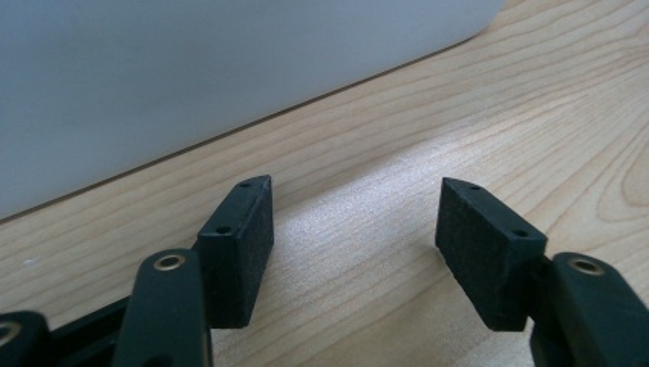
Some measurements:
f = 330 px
### Is it the spot at pixel (377, 149) or the spot at pixel (238, 54) that's farther from the camera? Tell me briefly.
The spot at pixel (377, 149), by depth.

### Could you estimate how far the spot at pixel (417, 231) is from the camera? (in inches) Tell me briefly.
Around 4.4 in.

### please estimate depth for the spot at pixel (401, 156)
(in inches) Tell me briefly.
About 5.1 in from the camera.

### From the viewpoint of this shot, is the spot at pixel (342, 274) under 2 in away?
No.

### Estimate the camera's range to the spot at pixel (74, 74). (in inches) Tell me briefly.
3.1 in.

### Camera-to-spot at pixel (421, 83) range? (in inches) Tell me briefly.
Close to 5.9 in.

### Measure how far the spot at pixel (421, 83) and the spot at pixel (417, 231) are from each other. (in inches) Tell me briefly.
I'd say 2.9 in.

